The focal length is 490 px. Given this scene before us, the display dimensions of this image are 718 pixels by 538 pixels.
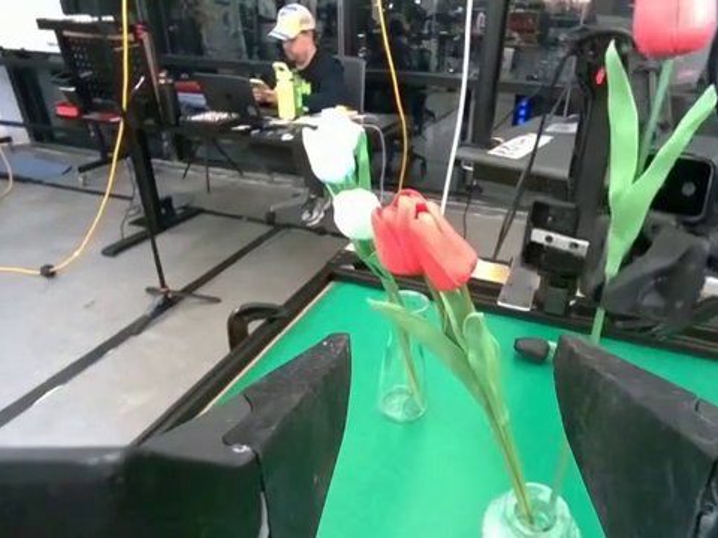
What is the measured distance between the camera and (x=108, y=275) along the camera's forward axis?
258.2 centimetres

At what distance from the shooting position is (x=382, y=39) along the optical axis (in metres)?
3.288

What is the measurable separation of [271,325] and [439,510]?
13.70 inches

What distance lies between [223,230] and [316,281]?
240.9 cm

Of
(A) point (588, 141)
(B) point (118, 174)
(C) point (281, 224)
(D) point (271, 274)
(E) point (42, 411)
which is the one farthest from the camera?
(B) point (118, 174)

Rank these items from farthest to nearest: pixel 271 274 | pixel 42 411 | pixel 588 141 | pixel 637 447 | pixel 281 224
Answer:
pixel 281 224 → pixel 271 274 → pixel 42 411 → pixel 588 141 → pixel 637 447

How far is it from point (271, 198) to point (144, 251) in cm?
100.6

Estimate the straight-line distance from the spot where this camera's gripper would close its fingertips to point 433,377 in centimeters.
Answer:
51.9

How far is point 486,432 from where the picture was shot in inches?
20.60

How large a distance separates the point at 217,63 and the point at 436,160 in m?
1.778

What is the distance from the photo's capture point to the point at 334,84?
2.845 meters

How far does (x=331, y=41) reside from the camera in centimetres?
333.3

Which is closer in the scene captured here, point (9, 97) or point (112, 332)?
point (112, 332)

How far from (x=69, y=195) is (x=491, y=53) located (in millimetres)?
3461

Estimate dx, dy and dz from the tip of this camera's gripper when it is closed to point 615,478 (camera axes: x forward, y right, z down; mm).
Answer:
(-32, 21, 15)

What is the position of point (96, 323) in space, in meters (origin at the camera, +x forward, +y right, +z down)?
(2.208, -1.125, 0.237)

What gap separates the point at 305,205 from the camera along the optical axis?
3.086 m

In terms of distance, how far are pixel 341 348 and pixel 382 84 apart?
3502mm

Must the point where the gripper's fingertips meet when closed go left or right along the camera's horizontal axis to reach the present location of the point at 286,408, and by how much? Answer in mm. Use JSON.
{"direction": "left", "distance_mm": 32}

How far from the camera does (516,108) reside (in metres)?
3.114

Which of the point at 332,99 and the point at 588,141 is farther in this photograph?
the point at 332,99

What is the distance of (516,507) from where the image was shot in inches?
13.13

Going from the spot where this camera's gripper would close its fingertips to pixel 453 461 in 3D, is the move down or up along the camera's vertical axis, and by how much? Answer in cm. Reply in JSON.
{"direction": "down", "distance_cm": 17.9}

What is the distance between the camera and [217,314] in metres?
2.251

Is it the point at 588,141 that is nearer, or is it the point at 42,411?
the point at 588,141

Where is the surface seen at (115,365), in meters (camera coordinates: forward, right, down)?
(1.955, -0.927, 0.371)

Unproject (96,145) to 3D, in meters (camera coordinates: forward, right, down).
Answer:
(4.085, -2.076, -0.984)
